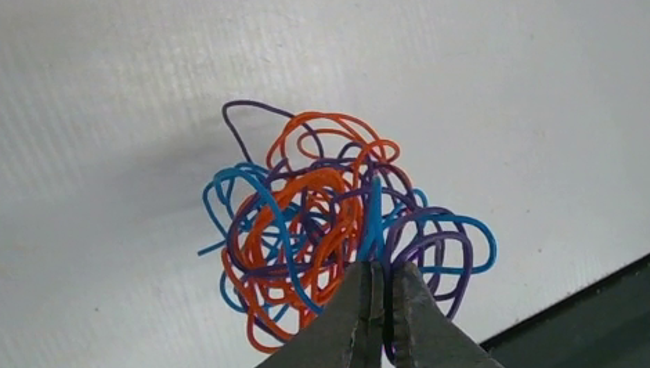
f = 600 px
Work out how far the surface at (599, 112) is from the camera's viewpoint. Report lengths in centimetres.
approximately 37.1 centimetres
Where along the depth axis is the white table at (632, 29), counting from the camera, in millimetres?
approximately 371 millimetres
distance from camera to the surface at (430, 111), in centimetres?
approximately 32.5 centimetres
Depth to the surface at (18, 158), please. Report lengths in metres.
approximately 0.257 metres
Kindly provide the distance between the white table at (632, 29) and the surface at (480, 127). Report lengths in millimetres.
approximately 135 millimetres
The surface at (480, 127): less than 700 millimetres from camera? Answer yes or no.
yes
